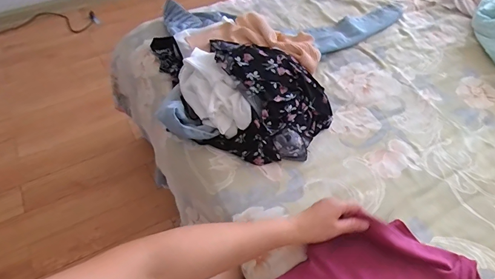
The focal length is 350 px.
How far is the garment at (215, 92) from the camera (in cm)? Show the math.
Opposite edges: (186, 57), (242, 130)
Physical size ≈ 19.2 cm
Apparent size = √((242 − 186)² + (130 − 57)²) = 92 px
Depth = focal length × physical size ÷ apparent size = 350 × 19.2 ÷ 92 = 73.0 cm
